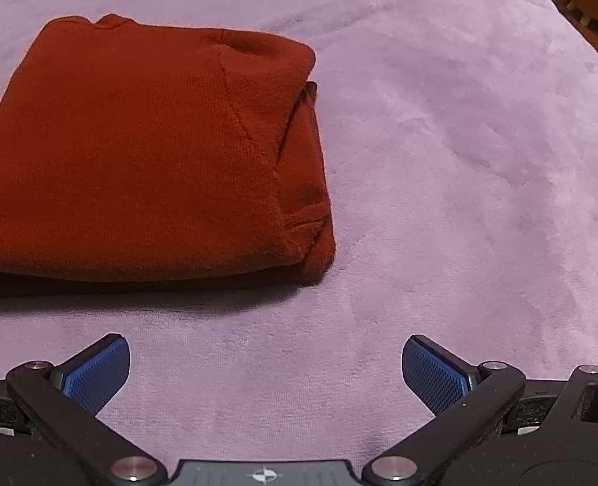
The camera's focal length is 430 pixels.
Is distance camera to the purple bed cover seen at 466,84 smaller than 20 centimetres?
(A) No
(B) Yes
A
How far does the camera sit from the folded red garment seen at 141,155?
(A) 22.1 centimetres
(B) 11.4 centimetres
A
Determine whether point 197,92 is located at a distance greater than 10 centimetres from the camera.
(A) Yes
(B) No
A
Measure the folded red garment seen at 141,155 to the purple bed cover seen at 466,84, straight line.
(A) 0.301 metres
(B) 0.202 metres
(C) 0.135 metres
A
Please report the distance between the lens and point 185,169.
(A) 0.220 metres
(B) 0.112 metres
A
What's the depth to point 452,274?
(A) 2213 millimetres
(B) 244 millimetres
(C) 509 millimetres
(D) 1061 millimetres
B
